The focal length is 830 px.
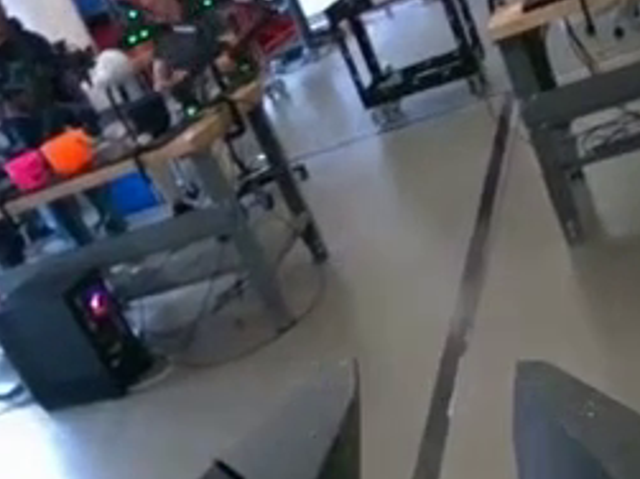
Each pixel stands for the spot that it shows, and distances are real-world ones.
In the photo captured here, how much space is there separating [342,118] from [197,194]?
2277 mm

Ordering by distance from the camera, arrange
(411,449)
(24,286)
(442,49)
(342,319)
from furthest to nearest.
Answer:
(442,49), (24,286), (342,319), (411,449)

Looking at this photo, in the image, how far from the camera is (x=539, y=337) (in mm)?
2494

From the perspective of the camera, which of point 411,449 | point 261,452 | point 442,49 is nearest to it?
point 261,452

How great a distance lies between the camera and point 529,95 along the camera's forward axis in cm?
280.5

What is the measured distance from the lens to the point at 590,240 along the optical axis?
9.439 feet

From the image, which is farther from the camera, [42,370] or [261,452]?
[42,370]

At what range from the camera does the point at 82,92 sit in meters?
3.452

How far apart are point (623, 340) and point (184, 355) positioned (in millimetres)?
1825

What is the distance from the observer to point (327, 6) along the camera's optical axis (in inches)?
199.22

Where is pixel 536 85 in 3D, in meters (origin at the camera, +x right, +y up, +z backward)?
(0.741, 0.526, -2.790)

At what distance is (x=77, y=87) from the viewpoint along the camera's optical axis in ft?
11.327

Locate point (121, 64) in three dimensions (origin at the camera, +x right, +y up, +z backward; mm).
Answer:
(-789, 696, -3348)

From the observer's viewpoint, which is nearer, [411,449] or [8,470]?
[411,449]

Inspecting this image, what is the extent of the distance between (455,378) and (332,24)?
9.653ft

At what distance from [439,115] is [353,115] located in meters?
0.618

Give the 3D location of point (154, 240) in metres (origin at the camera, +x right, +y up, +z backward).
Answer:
(-0.651, -0.006, -3.310)

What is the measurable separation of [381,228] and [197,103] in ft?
3.415

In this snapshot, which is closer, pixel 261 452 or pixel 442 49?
pixel 261 452

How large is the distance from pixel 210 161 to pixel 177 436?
1.025 m

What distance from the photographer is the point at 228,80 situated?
11.475 ft

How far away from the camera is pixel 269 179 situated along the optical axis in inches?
141.48

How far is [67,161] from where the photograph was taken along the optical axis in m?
3.363
